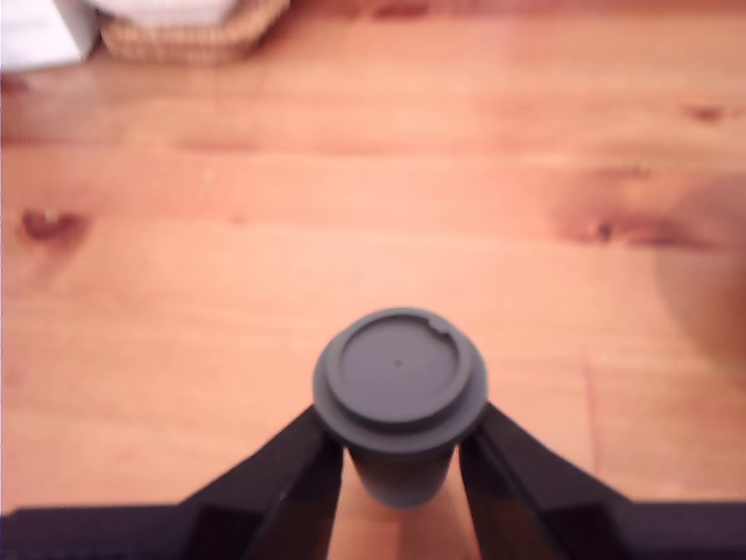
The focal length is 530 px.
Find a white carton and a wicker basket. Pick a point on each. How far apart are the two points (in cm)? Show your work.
White carton: at (44, 32), depth: about 29.9 cm
Wicker basket: at (226, 41), depth: about 29.4 cm
Gap across the image: about 10.5 cm
Depth gap = 29.9 - 29.4 = 0.5 cm
Straight-line distance = sqrt(gap across the image^2 + depth gap^2) = sqrt(10.5^2 + 0.5^2) = 10.5 cm
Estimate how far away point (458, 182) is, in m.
0.215
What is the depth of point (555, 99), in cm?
24.6
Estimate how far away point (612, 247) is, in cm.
18.4
